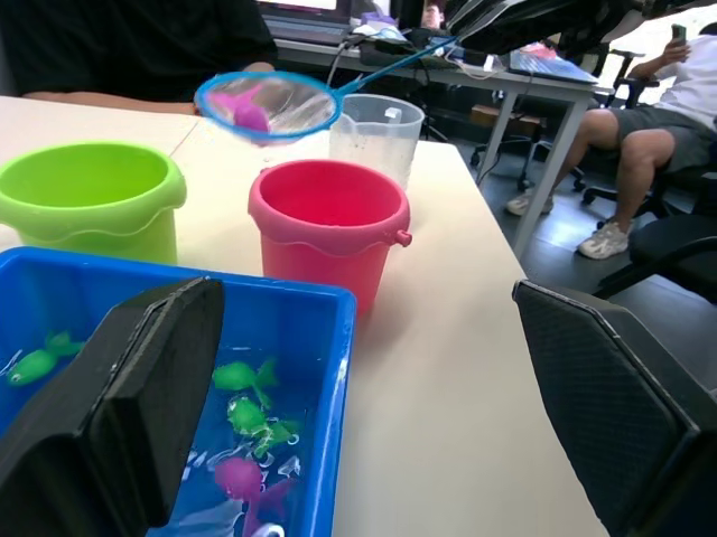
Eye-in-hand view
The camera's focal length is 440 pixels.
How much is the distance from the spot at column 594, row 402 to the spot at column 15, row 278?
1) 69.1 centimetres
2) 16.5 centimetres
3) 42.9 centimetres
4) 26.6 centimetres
4

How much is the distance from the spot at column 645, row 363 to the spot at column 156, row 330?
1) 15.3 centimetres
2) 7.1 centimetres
2

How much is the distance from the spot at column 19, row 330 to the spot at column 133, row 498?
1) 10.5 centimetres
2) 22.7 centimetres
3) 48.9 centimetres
2

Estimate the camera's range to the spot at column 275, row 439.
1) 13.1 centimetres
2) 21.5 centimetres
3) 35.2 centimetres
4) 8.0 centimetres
2

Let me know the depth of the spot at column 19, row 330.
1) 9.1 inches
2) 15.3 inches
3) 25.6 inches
1

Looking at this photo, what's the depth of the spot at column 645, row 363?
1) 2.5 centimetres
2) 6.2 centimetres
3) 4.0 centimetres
2

